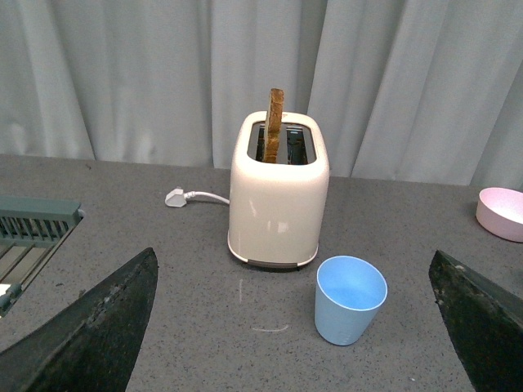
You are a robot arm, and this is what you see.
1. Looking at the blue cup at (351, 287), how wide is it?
approximately 0.072 m
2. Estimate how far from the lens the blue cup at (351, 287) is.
approximately 0.403 m
